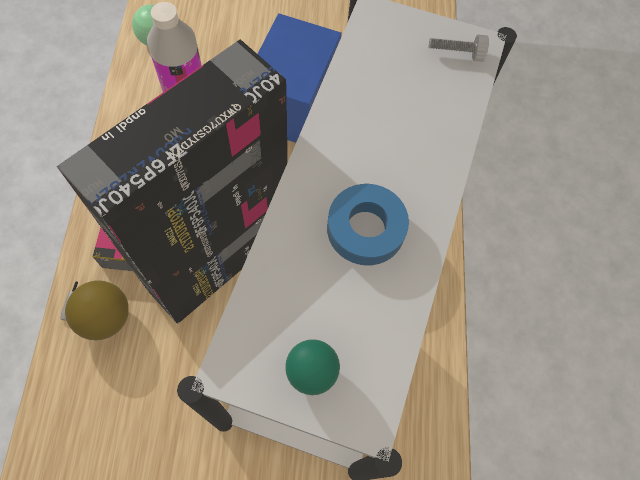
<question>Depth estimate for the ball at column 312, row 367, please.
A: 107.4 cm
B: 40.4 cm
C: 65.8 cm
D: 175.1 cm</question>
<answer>B</answer>
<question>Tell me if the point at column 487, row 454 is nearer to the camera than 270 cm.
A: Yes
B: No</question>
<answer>A</answer>
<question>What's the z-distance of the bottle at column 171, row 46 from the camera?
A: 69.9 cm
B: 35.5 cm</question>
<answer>A</answer>
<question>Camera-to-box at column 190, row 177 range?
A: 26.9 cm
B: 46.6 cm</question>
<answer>B</answer>
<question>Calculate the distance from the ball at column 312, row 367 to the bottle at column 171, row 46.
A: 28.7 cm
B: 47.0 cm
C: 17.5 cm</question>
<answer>B</answer>
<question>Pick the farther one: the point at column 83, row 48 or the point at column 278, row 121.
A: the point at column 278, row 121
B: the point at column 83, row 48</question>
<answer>B</answer>
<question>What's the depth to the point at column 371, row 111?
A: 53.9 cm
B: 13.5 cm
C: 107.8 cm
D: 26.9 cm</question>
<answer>A</answer>
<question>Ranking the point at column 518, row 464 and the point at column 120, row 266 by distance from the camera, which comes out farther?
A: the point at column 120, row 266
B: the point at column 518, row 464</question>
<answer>B</answer>
